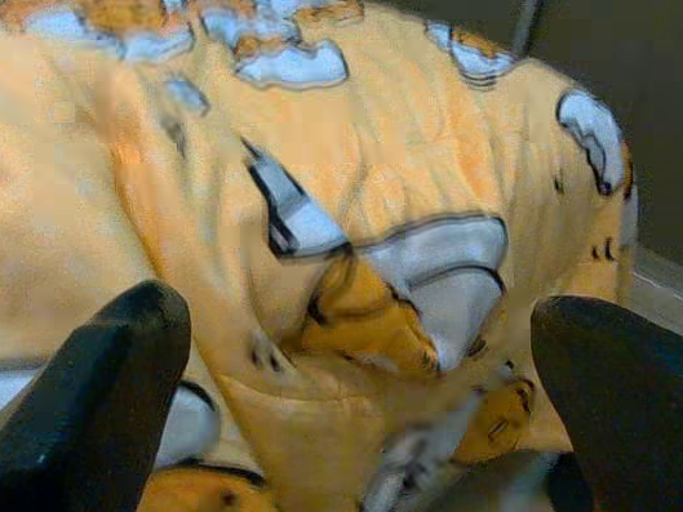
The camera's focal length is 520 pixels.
Along the viewing direction, how far away is the spot at pixel (131, 177)? 28.4 centimetres
depth of the spot at pixel (346, 258) 31.1 centimetres
What's the z-distance of the spot at pixel (555, 102) from the camera? 53.6 centimetres
Checking: how far is the spot at pixel (203, 266) from my camera right now? 27.8 centimetres
